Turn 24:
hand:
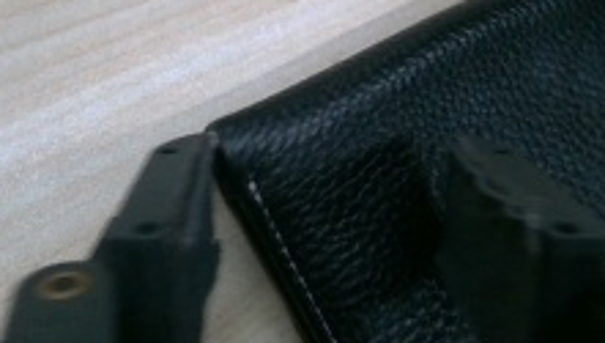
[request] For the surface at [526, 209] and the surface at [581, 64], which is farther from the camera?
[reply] The surface at [581, 64].
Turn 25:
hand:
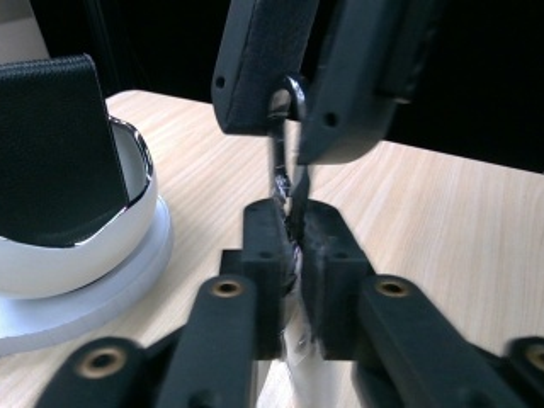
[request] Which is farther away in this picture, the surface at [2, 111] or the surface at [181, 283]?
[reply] The surface at [181, 283].
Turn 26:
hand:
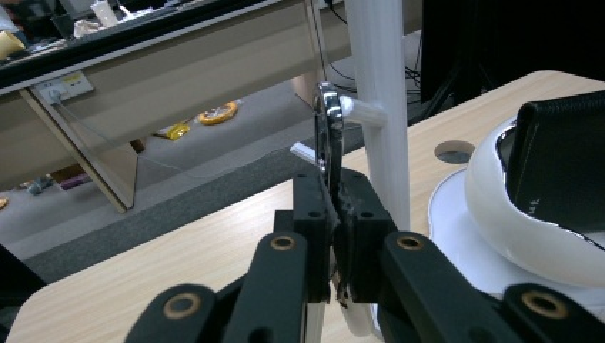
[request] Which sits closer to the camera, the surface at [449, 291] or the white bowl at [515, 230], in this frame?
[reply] The surface at [449, 291].
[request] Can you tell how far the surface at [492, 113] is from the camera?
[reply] 0.439 m.
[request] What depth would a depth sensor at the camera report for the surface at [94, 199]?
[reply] 1.644 m.
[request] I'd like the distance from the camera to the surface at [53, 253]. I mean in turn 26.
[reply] 1.369 m.
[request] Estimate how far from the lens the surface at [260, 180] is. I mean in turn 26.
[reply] 1.593 m.
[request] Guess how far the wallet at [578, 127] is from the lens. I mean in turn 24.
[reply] 0.129 m.
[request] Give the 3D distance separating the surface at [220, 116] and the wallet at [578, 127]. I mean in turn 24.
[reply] 0.077 m.
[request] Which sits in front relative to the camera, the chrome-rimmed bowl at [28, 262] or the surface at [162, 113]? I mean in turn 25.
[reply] The chrome-rimmed bowl at [28, 262].
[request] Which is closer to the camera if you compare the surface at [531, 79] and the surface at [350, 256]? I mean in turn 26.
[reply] The surface at [350, 256].
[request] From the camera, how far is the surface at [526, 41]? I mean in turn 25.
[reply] 0.595 m.
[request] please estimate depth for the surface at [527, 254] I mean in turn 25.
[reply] 0.275 m.
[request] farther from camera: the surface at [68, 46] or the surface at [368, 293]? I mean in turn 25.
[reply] The surface at [68, 46].
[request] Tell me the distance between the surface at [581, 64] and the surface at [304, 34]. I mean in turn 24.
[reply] 0.062 m.
